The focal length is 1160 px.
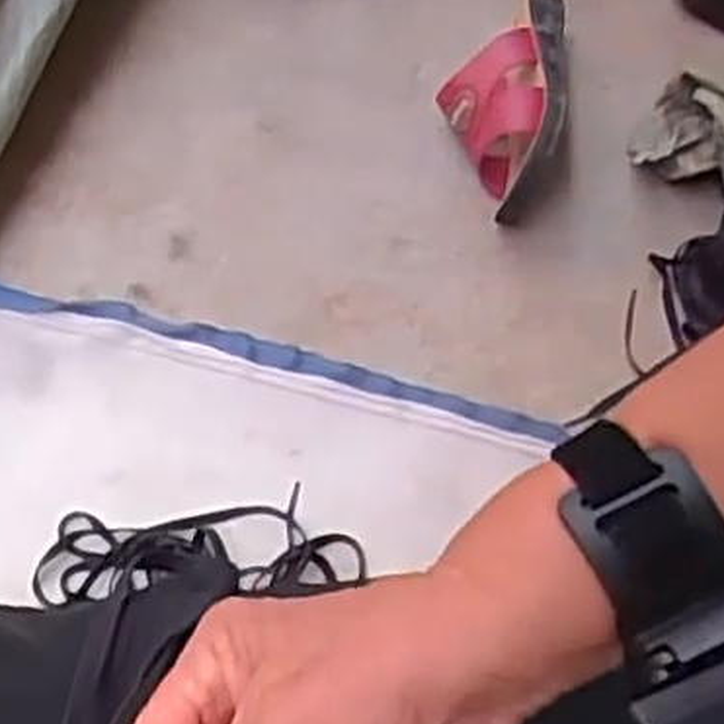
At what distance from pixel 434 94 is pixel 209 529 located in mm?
453

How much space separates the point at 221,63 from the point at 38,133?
175mm

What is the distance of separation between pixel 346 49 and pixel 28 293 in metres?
0.367

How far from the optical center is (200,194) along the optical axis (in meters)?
0.909

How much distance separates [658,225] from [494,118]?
162 mm

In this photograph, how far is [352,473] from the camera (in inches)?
33.38

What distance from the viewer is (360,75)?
3.336ft

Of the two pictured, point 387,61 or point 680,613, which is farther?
point 387,61

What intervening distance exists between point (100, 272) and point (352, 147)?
0.804 ft

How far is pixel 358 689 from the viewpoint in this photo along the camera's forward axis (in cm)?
30.6

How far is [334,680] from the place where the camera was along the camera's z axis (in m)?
0.308

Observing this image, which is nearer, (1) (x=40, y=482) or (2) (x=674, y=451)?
(2) (x=674, y=451)

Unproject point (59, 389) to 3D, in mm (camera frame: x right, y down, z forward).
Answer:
(-219, 20, 822)

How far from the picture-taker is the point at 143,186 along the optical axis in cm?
90.3

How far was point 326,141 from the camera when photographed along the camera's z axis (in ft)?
3.179

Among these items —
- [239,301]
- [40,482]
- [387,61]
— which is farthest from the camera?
[387,61]

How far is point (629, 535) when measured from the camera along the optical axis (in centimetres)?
31.1

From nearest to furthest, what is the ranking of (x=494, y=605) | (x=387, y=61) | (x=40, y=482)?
(x=494, y=605), (x=40, y=482), (x=387, y=61)

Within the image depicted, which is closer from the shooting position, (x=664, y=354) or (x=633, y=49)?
(x=664, y=354)

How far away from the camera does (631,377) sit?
2.975 ft

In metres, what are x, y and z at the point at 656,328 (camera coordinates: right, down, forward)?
(0.224, -0.027, 0.921)

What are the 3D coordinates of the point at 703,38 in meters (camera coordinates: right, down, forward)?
(0.320, -0.307, 1.117)

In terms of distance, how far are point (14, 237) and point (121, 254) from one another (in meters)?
0.083
